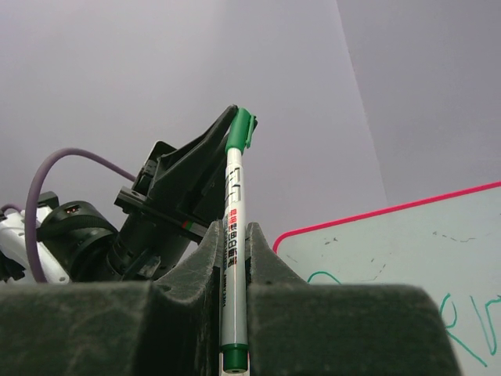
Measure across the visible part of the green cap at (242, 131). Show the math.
Physical size ≈ 1.5 cm
Edges: (230, 129), (252, 134)
Size in the image = √((252 − 230)² + (134 − 129)²) = 23 px
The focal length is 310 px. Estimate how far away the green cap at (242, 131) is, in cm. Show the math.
Depth = focal length × physical size / size in the image = 310 × 1.5 / 23 = 20.2 cm
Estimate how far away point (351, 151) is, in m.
0.881
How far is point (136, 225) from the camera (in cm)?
23.9
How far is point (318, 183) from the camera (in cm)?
85.4
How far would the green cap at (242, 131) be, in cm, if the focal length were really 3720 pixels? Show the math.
Depth = focal length × physical size / size in the image = 3720 × 1.5 / 23 = 242.6 cm
